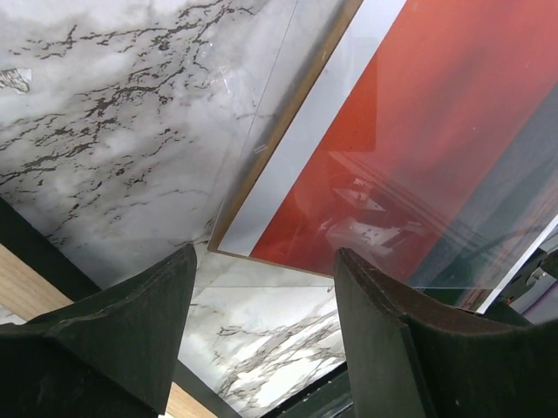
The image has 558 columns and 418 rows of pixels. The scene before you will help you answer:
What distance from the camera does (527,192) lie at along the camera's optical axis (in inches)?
9.98

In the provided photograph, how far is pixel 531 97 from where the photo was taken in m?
0.195

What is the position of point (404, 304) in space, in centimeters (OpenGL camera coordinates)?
(3.0, -2.2, -8.3)

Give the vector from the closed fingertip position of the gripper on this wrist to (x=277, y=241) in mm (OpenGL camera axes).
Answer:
(5, 5, -12)

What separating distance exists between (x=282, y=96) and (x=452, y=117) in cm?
9.6

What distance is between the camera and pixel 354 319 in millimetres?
112

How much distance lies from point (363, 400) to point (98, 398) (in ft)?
0.238

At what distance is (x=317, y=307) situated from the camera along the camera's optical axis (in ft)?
0.734

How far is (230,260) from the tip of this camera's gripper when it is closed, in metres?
0.025

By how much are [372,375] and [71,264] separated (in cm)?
11.3

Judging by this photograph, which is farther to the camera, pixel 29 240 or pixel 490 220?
pixel 490 220

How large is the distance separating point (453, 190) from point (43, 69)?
20.7 cm

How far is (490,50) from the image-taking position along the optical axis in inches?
6.31

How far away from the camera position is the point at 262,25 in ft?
0.375

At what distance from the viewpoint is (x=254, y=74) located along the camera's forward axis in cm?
12.2

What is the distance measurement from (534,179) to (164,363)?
10.73 inches

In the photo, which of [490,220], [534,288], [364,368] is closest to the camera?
[364,368]

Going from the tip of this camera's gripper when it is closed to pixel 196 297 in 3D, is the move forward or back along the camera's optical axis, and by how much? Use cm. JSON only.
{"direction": "forward", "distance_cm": 1.9}

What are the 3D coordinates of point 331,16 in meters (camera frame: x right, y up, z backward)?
(0.018, 0.071, -0.122)

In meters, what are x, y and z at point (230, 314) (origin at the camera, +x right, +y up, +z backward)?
(-0.028, -0.056, -0.187)

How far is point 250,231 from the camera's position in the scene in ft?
0.492

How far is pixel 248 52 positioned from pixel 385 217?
0.116m

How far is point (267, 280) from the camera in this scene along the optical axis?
18.6cm

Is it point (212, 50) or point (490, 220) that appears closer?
point (212, 50)

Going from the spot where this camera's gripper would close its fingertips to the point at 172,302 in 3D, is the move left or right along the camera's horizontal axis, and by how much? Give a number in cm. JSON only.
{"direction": "left", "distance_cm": 3.1}

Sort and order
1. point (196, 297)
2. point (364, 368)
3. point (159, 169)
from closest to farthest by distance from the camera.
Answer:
1. point (364, 368)
2. point (159, 169)
3. point (196, 297)
